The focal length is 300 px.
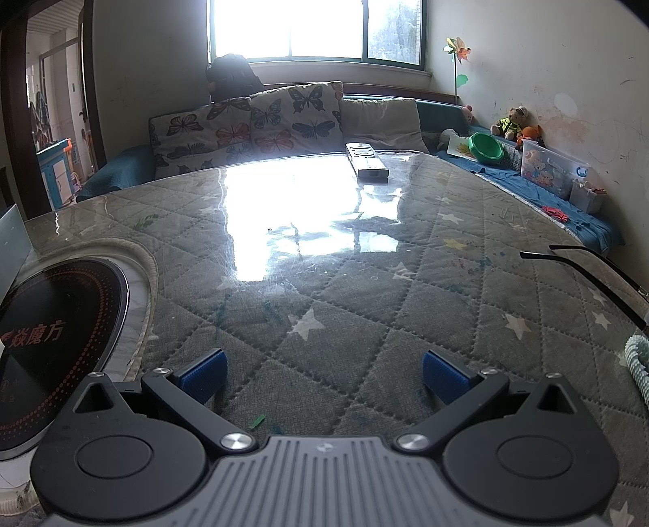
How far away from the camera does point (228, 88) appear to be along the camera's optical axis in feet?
4.73

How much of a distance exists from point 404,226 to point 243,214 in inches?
6.58

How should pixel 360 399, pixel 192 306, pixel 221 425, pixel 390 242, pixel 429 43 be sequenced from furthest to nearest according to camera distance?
1. pixel 429 43
2. pixel 390 242
3. pixel 192 306
4. pixel 360 399
5. pixel 221 425

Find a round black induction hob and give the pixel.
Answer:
[53,349]

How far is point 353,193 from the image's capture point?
35.3cm

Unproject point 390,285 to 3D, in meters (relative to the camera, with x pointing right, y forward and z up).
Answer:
(0.047, 0.211, -0.006)

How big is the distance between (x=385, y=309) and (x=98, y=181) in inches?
51.14

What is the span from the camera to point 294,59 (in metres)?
2.15

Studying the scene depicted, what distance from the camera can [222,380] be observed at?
13.7cm

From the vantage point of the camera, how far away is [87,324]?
0.18 metres

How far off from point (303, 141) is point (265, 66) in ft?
3.80

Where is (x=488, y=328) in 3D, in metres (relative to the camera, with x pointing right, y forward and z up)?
(0.107, 0.174, -0.034)

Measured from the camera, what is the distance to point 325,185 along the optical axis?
0.37 metres

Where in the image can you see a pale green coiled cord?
(637, 357)

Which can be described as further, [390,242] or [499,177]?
[499,177]

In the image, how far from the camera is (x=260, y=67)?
2043 mm

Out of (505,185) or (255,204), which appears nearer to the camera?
(255,204)

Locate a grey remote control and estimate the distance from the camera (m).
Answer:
(366, 161), 0.423 m

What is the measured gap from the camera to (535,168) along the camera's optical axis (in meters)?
1.44

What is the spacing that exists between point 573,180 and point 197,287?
1910 millimetres
